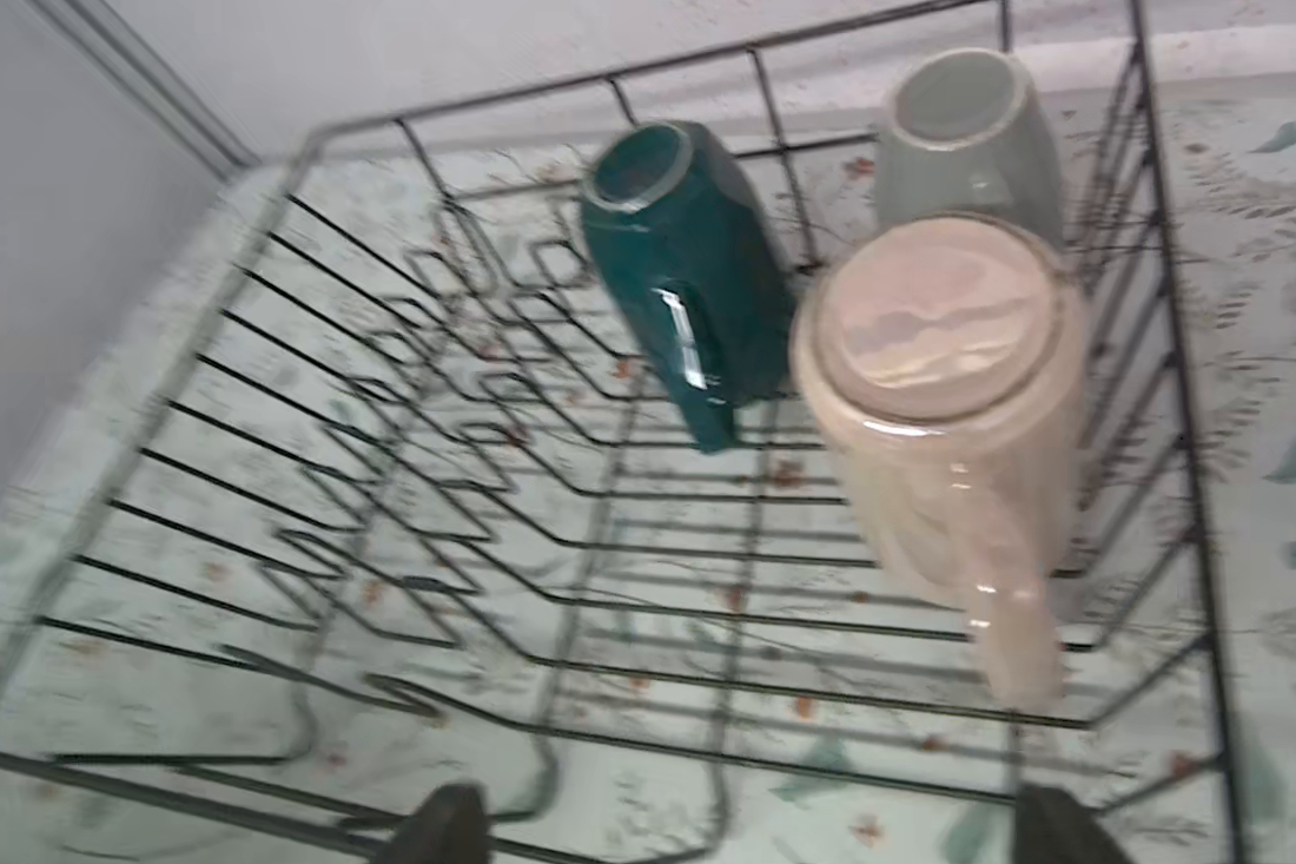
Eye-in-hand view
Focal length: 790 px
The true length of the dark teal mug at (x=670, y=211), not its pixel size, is 12 cm.
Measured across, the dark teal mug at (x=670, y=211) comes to 7 cm.
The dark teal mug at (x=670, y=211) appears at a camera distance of 31 cm.
